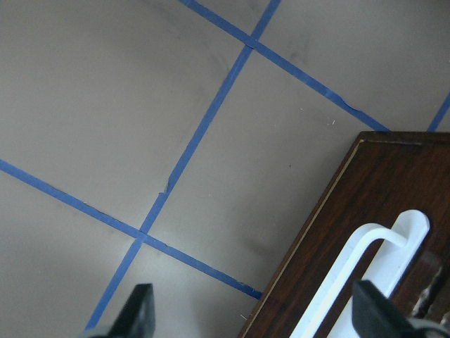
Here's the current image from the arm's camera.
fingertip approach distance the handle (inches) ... 2.4
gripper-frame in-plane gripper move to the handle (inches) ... right: 4.3, up: 0.2
